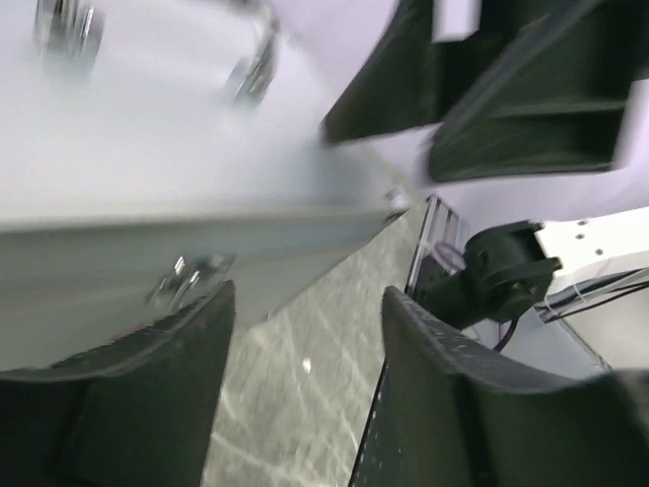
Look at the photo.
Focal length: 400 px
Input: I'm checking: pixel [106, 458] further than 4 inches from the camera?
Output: no
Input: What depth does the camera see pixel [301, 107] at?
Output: 9.0 inches
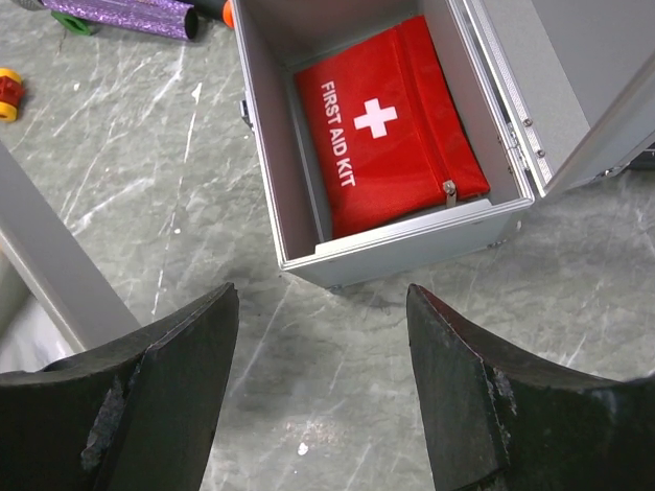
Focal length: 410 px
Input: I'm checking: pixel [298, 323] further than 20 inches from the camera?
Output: no
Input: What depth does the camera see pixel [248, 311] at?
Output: 15.3 inches
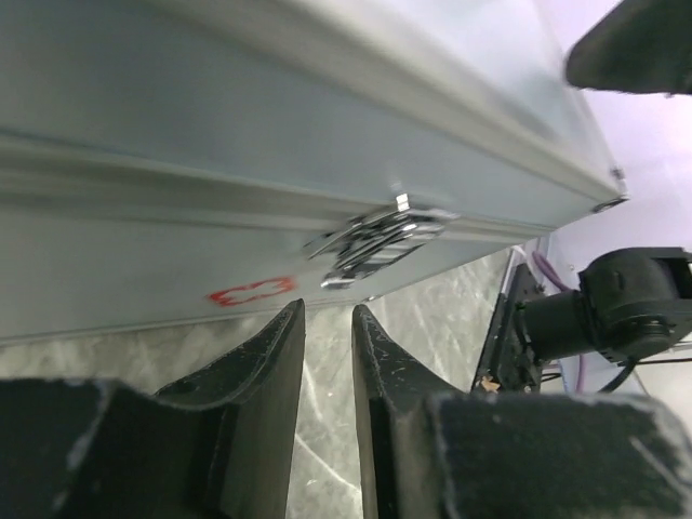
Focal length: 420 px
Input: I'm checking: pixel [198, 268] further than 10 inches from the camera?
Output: no
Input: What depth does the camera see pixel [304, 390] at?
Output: 8.8 inches
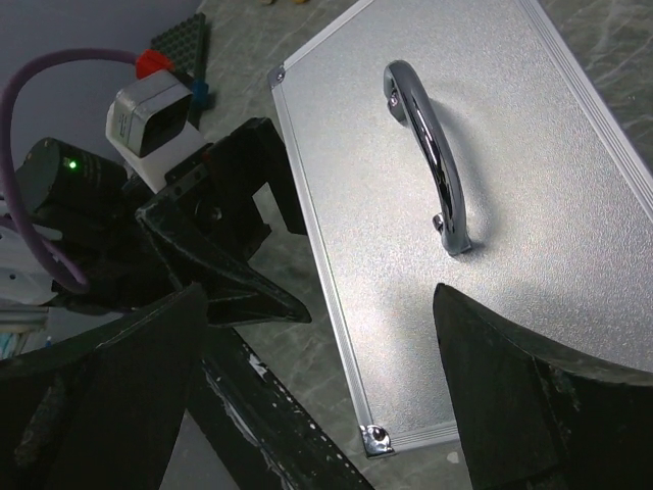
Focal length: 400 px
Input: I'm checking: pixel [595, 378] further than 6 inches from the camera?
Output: no
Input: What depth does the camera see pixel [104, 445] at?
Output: 3.3 inches
